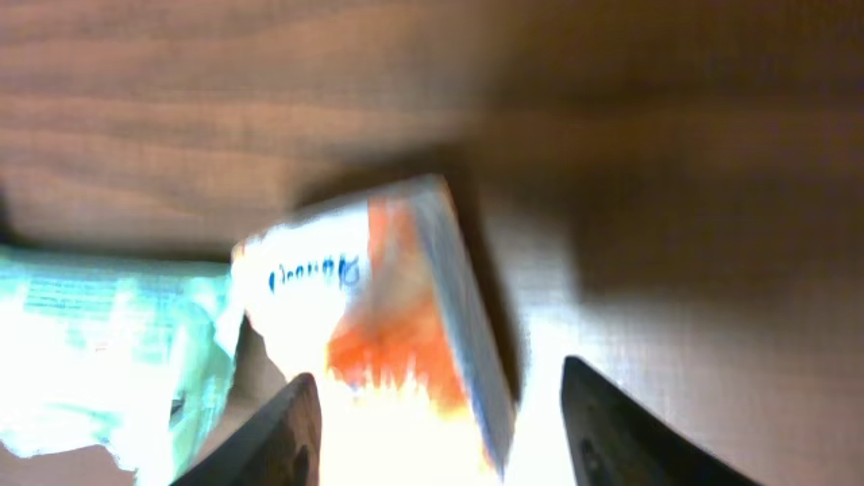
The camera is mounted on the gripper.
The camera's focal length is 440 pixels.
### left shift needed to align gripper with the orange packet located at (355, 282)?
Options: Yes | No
Yes

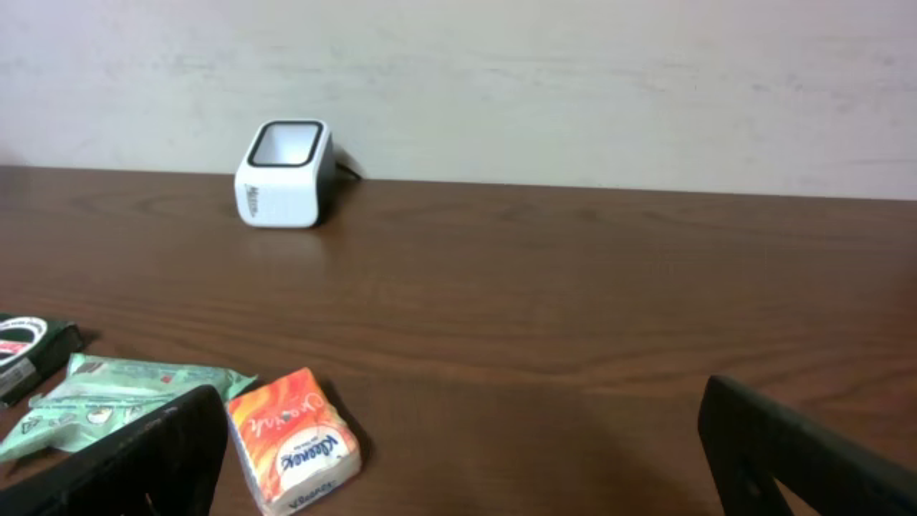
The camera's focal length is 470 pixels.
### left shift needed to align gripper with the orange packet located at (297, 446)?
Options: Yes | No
Yes

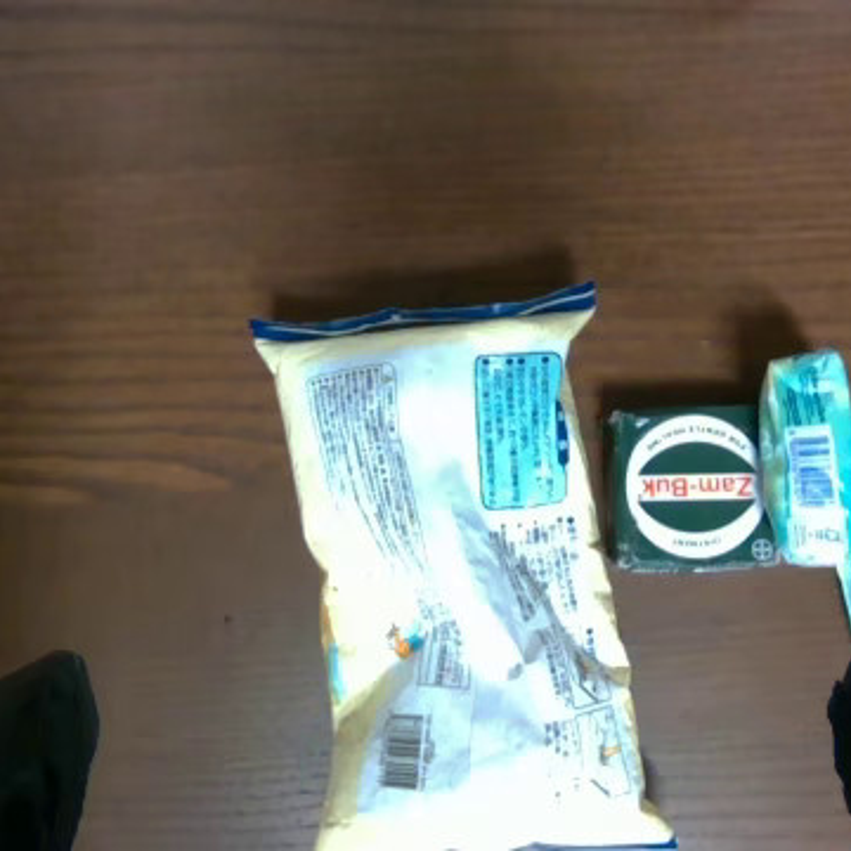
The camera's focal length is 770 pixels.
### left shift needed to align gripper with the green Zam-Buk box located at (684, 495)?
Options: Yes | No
No

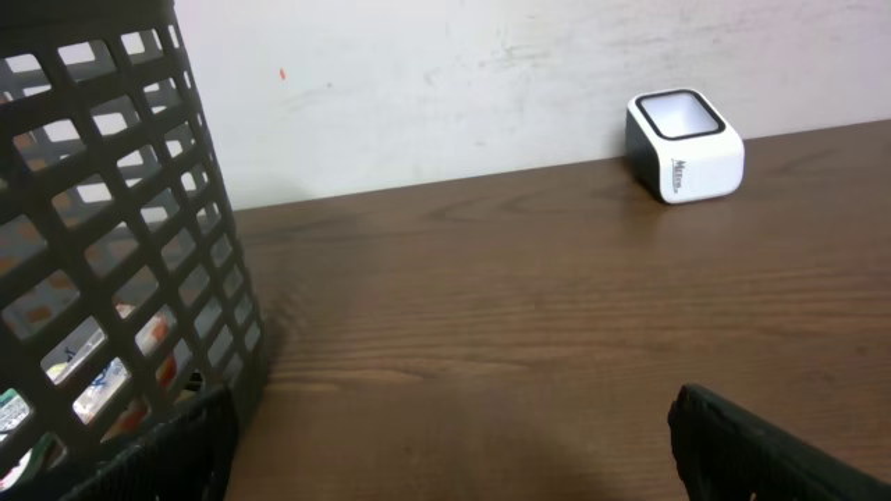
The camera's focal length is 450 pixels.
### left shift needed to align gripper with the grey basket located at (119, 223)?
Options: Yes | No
Yes

